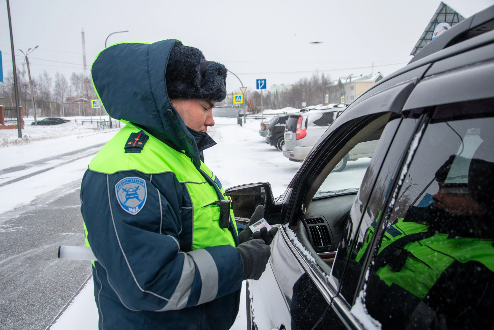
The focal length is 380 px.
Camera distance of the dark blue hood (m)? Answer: 1.31 m
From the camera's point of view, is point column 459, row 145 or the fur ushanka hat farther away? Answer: The fur ushanka hat
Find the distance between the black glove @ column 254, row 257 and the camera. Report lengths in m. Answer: 1.43 m
